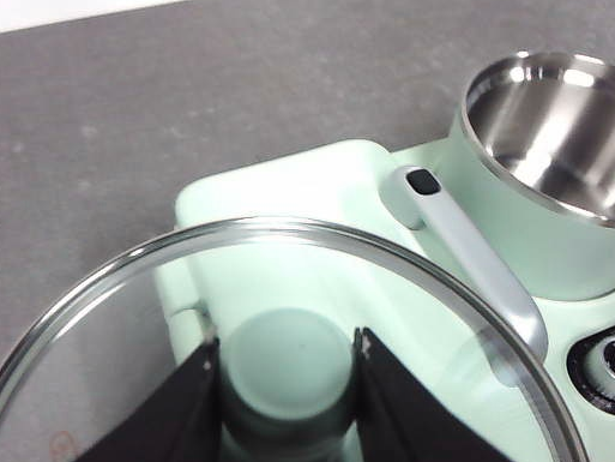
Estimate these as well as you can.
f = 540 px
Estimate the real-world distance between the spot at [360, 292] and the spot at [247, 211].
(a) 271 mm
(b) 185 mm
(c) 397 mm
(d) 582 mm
b

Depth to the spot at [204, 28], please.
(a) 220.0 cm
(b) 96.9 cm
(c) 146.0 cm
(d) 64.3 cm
d

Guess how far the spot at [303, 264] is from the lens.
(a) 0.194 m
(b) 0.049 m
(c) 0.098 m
a

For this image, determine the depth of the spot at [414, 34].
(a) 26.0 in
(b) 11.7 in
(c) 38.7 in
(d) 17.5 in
a

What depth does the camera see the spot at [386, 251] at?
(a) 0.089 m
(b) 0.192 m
b

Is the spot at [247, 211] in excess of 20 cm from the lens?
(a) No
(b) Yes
b

